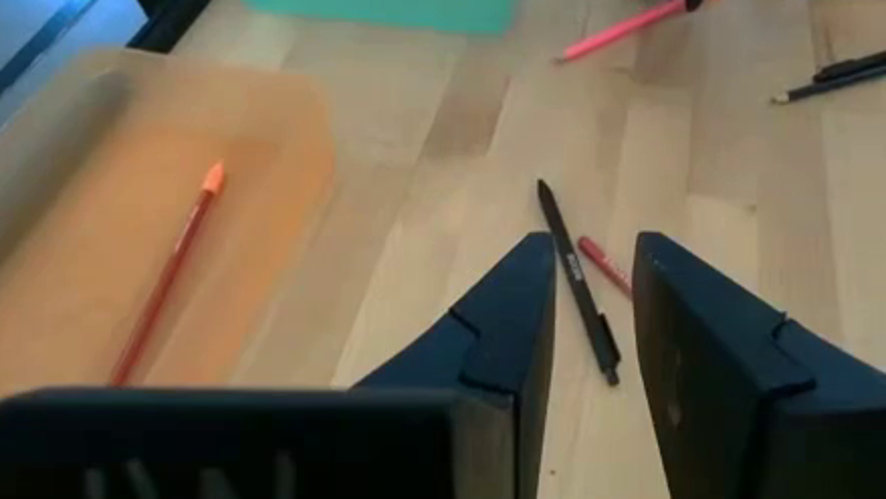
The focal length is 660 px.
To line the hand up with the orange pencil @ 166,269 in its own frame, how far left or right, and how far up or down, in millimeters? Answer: Left 244mm / down 152mm.
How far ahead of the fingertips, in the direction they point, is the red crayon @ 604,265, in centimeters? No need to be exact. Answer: Approx. 26cm.
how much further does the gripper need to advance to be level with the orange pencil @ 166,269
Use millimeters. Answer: Approx. 262mm.
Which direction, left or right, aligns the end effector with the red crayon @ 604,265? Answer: Right.
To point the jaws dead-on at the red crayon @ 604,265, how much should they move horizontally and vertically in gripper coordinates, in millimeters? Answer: Right 31mm / down 148mm.
